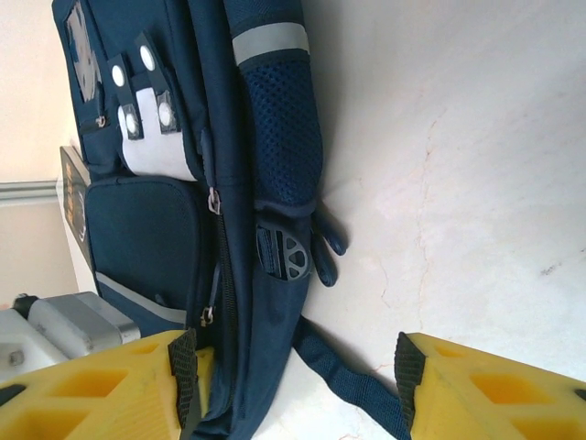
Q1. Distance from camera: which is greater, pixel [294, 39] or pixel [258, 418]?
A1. pixel [258, 418]

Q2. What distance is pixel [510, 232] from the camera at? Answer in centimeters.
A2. about 13.4 centimetres

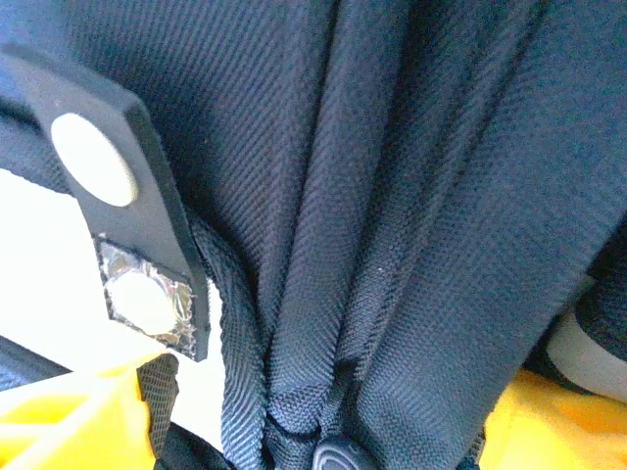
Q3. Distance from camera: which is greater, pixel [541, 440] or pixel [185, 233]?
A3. pixel [185, 233]

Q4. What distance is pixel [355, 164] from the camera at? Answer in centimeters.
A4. about 6.8 centimetres

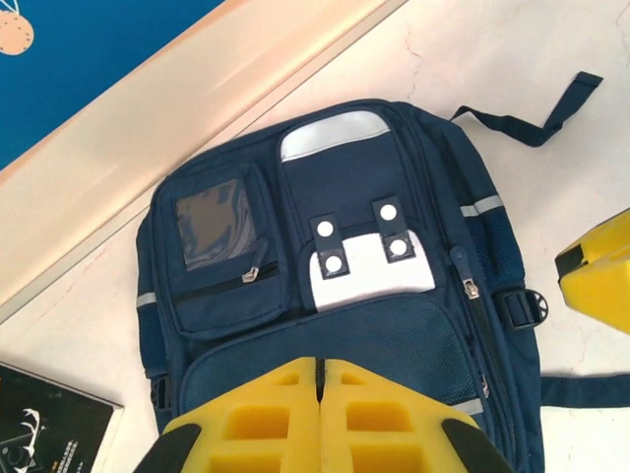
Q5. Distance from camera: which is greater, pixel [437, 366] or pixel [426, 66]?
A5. pixel [426, 66]

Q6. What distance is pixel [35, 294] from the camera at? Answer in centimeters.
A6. about 48.5 centimetres

